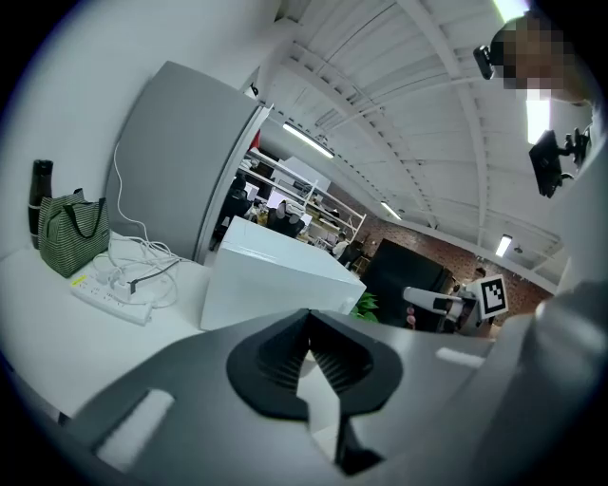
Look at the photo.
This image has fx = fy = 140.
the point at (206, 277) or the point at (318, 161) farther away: The point at (318, 161).
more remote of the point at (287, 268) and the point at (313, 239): The point at (313, 239).
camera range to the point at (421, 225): 13.0 ft.
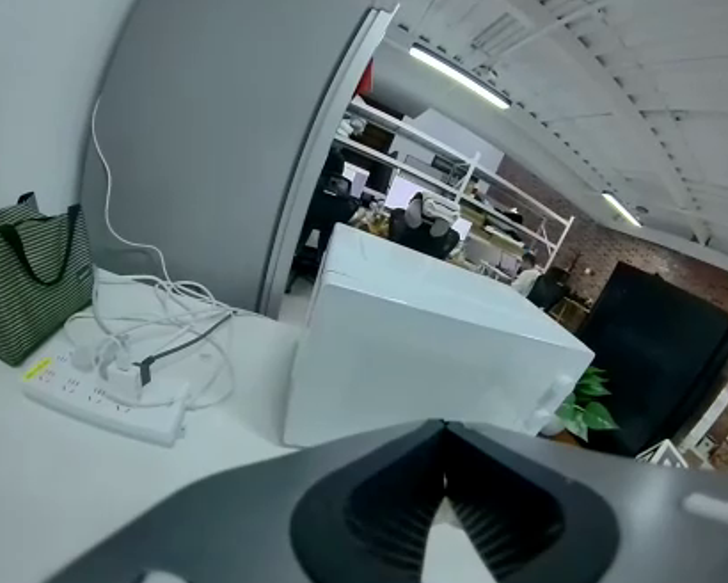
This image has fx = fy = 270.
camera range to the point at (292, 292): 7.6 ft.
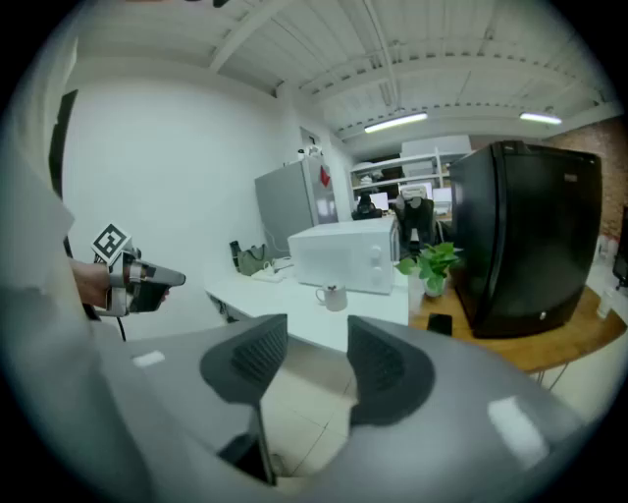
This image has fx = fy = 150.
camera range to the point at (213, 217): 3.2 ft.
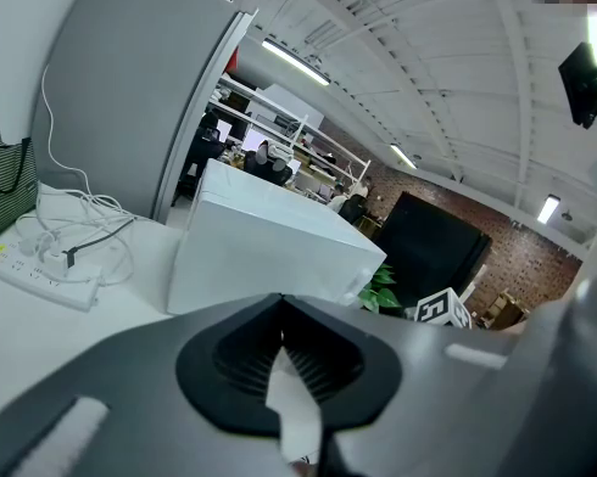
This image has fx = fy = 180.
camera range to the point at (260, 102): 8.9 ft.
